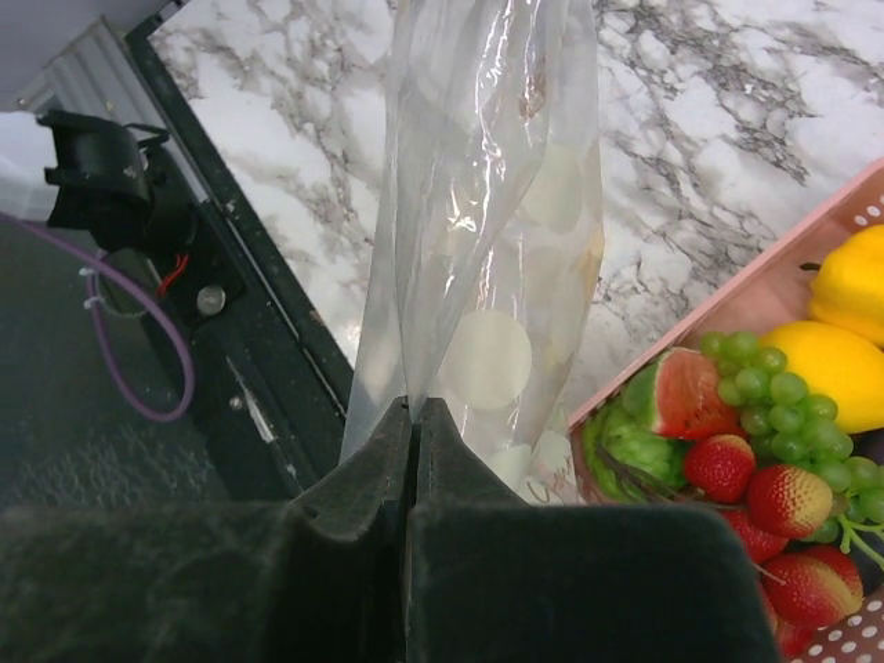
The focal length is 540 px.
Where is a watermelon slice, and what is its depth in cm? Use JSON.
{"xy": [670, 397], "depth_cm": 31.1}
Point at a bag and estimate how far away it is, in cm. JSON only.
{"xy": [489, 242], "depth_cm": 17.2}
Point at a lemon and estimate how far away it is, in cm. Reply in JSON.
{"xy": [839, 365], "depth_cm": 32.9}
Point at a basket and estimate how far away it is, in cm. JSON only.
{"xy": [768, 293], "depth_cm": 40.0}
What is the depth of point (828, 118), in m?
0.415
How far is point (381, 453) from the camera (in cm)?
9.8
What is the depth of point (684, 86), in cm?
44.4
